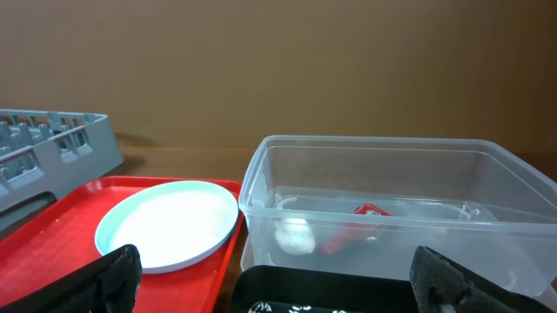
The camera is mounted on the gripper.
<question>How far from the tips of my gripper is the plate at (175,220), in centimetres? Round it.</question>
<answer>34</answer>
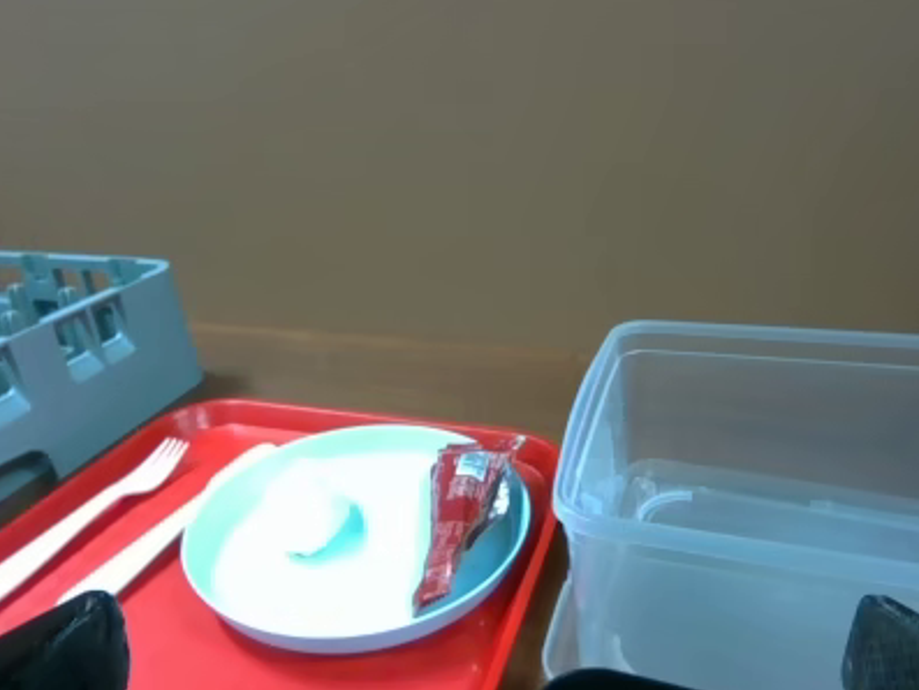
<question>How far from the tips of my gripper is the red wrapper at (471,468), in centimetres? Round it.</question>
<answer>34</answer>
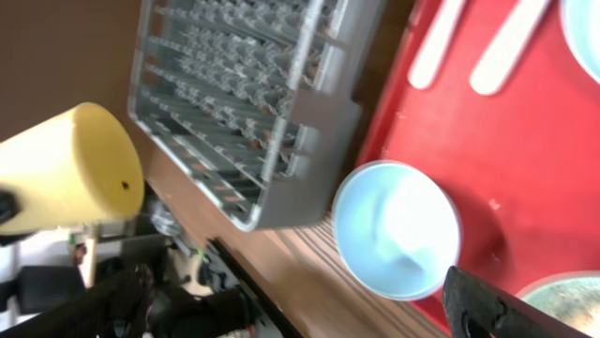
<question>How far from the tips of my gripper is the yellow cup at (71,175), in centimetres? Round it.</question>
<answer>16</answer>
